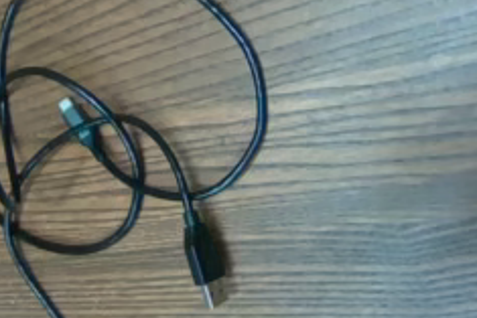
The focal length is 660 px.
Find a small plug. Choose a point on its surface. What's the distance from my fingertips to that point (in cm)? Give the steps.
Where the fingertips would meet: pixel (169, 311), depth ≈ 9.5 cm
Small plug: pixel (201, 242), depth ≈ 34.3 cm
Forward = object depth − fingertip depth = 34.3 − 9.5 = 24.8 cm
Right of the fingertips ≈ 1.6 cm
Down from the fingertips ≈ 5.5 cm
Distance = √(forward² + right² + down²) = √(24.8² + 1.6² + 5.5²) = 25.5 cm
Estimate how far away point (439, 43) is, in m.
0.297
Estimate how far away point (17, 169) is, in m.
0.402
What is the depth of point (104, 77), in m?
0.374
